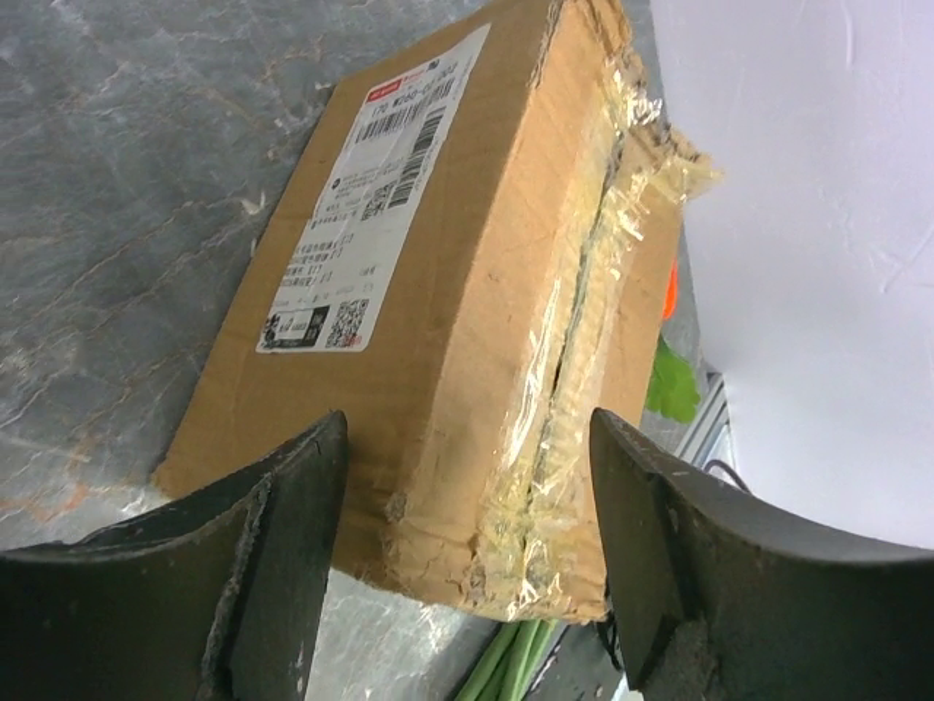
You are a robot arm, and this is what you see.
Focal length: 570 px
distance left right from fingers to the box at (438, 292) (inches)? Reply in plain English.
Answer: 0.3 inches to the left to line up with the box.
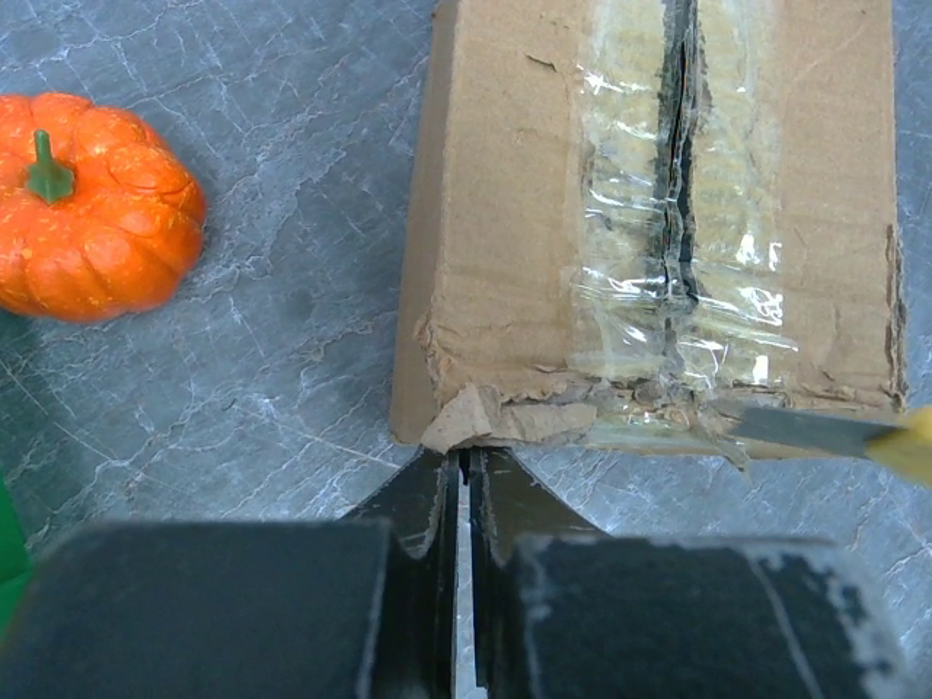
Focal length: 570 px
distance left right from fingers to the small orange pumpkin (inches)? Reply in plain English.
Answer: 4.8 inches to the left to line up with the small orange pumpkin.
